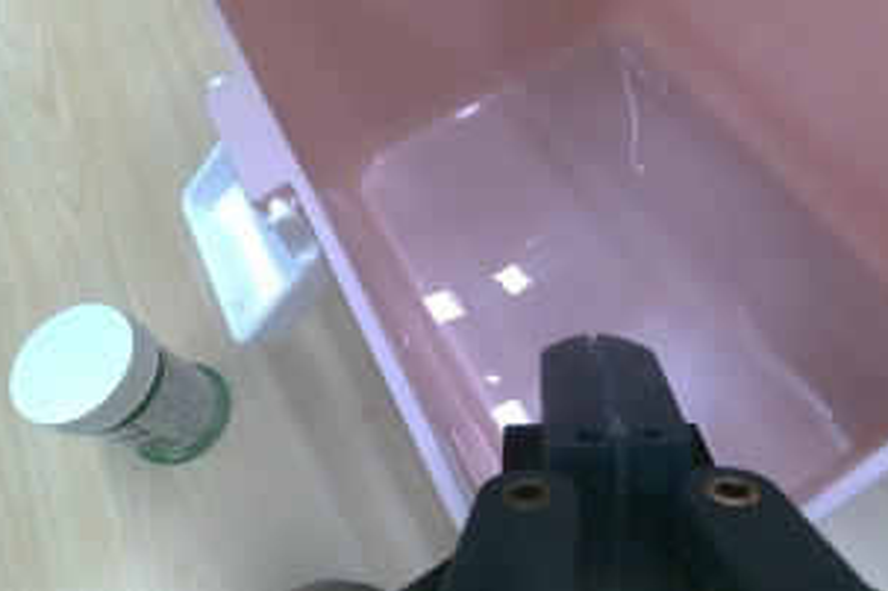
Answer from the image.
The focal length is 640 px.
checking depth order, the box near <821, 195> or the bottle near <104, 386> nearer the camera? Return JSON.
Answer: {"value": "bottle"}
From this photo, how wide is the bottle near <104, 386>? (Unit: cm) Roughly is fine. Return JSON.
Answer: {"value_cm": 4}
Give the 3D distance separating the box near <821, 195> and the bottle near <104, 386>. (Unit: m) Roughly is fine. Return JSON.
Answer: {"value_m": 0.25}
